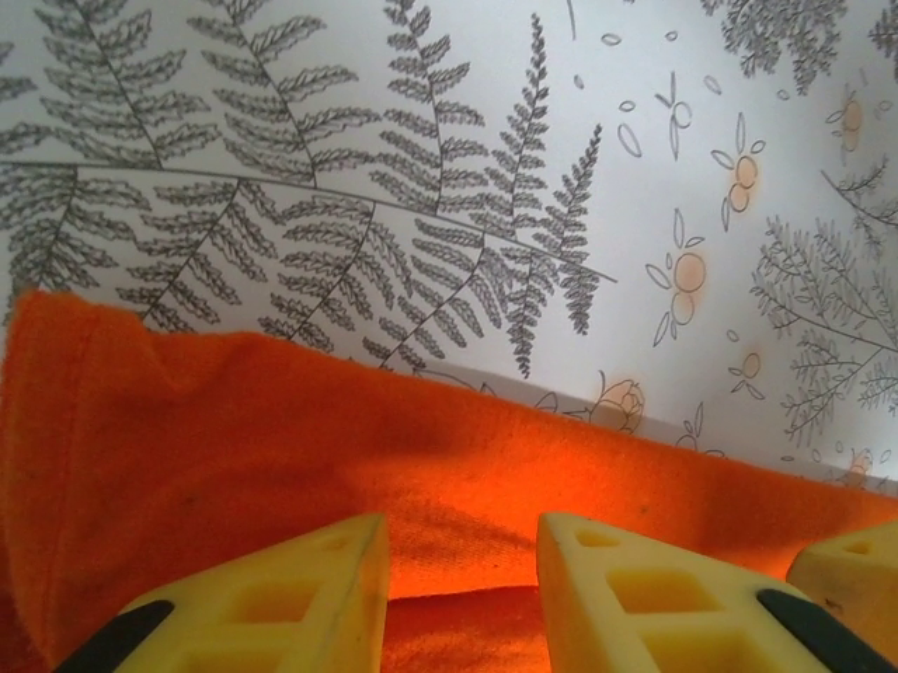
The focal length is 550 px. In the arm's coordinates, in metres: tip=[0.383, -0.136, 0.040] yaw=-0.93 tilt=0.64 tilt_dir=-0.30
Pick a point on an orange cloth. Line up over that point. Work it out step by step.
Orange cloth: pixel (163, 456)
Going straight down, the gripper lands at: (423, 507)
Offset right in the picture ≈ -0.044 m
Offset up in the picture ≈ 0.019 m
Picture right, in the arm's axes = (cos(yaw), sin(yaw)) = (cos(-0.93), sin(-0.93)) = (0.598, -0.802)
Picture up, in the arm's axes = (-sin(yaw), cos(yaw)) = (0.802, 0.598)
Move = offset right · picture right + offset up · picture up = -0.044 · (0.598, -0.802) + 0.019 · (0.802, 0.598) = (-0.011, 0.047) m
Goal = tip + move = (0.383, -0.136) + (-0.011, 0.047) = (0.372, -0.089) m
Distance to move = √((-0.011)² + 0.047²) = 0.048 m
Already lined up (within 0.02 m)? 0.048 ≥ 0.02, so no
